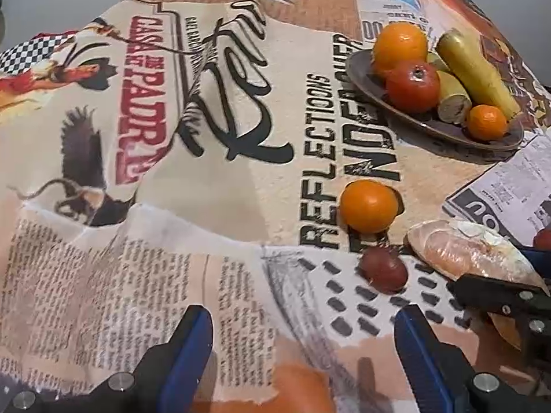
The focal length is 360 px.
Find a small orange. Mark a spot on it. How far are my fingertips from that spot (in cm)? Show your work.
Where the fingertips would meet: at (304, 313), depth ~ 13.1 cm
Small orange: at (367, 204), depth ~ 19.9 cm
Ahead = object depth - fingertip depth = 19.9 - 13.1 = 6.8 cm
Right of the fingertips ~ 3.5 cm
Down from the fingertips ~ -4.4 cm
Total distance = sqrt(ahead**2 + right**2 + down**2) = sqrt(6.8**2 + 3.5**2 + (-4.4)**2) = 8.8 cm
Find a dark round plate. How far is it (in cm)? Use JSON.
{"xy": [360, 73], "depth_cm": 32.2}
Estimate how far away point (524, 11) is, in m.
1.335
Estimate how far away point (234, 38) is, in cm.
30.6
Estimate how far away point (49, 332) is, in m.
0.152
